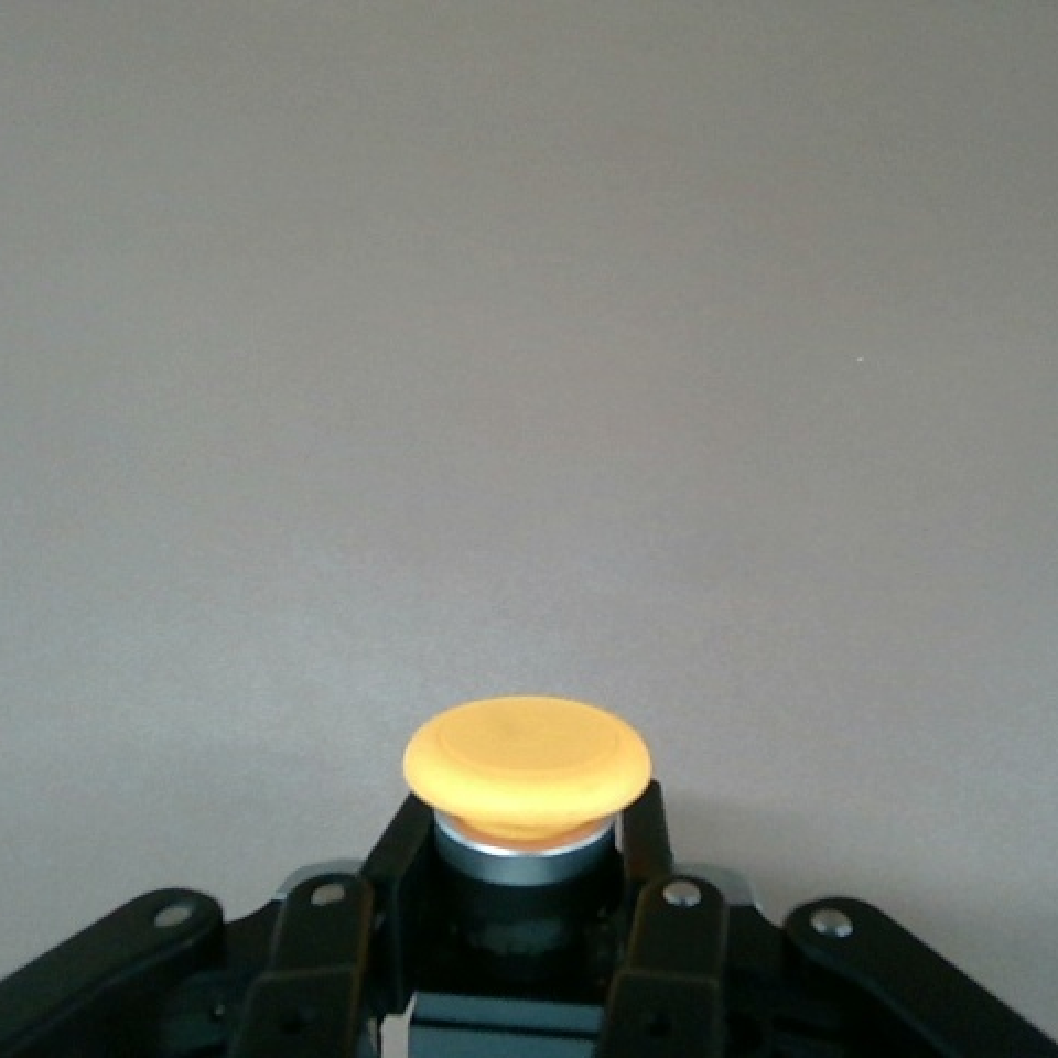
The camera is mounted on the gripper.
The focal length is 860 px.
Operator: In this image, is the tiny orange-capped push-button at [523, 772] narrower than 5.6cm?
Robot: yes
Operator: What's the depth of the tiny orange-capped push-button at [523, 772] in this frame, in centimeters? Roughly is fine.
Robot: 12cm
